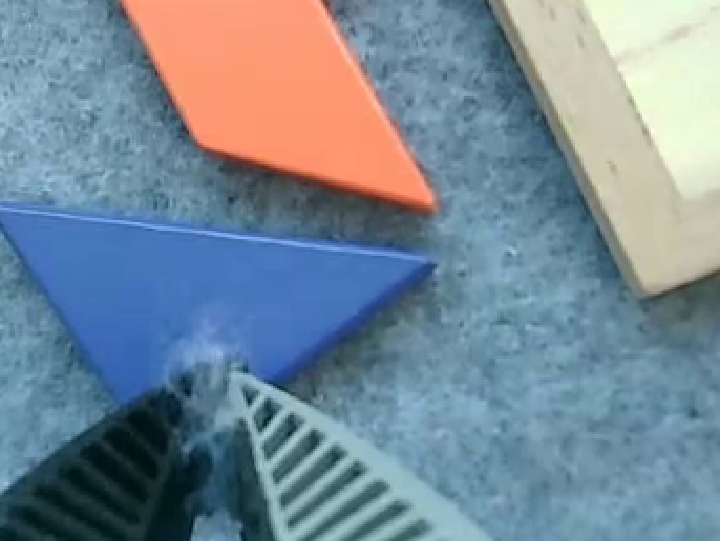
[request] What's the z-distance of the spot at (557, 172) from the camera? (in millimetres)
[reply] around 138 millimetres
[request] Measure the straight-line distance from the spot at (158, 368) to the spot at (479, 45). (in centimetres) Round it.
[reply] around 7 centimetres
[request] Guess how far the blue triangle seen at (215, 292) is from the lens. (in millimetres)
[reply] around 131 millimetres
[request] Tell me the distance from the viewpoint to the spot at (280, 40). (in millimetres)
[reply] around 133 millimetres
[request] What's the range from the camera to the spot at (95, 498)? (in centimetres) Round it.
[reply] around 10 centimetres
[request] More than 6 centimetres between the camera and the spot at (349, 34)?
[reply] yes
